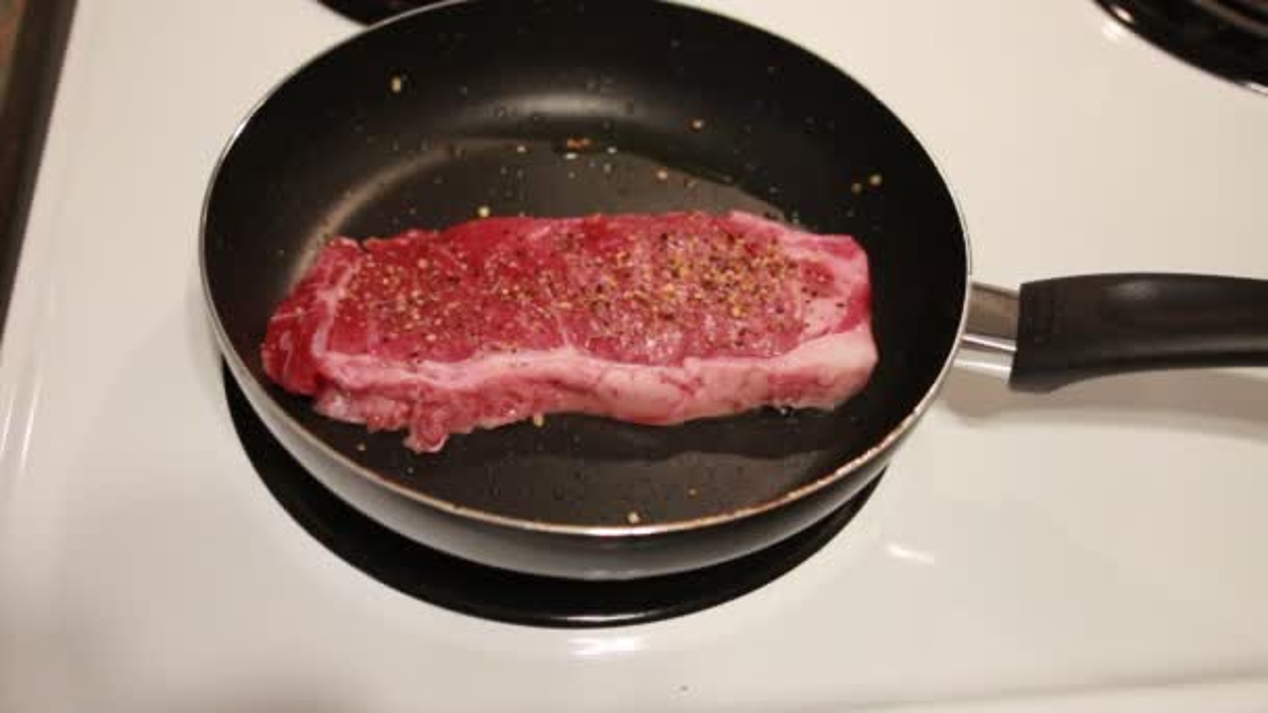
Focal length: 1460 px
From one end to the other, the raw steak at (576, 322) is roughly twenty centimetres.
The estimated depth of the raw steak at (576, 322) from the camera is forty-nine centimetres.
